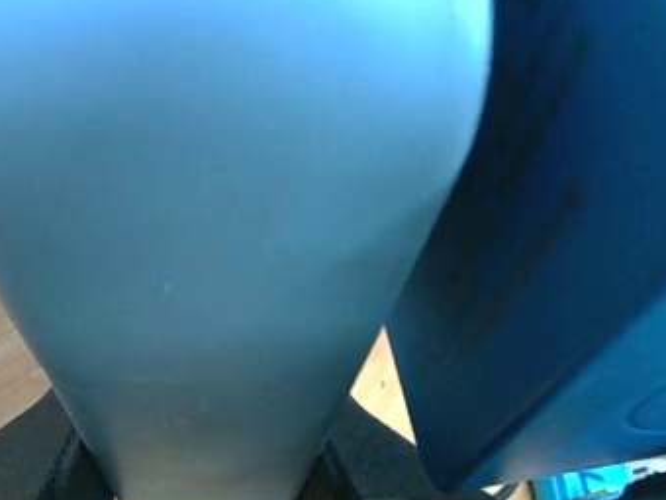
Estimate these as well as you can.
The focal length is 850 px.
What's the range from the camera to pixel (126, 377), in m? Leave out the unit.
0.071
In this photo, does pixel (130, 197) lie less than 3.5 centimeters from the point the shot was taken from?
no
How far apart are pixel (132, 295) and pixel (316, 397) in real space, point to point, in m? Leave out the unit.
0.026
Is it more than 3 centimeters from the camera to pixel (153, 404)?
yes
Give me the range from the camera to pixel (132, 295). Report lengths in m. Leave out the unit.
0.059
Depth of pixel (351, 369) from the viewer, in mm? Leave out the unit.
74
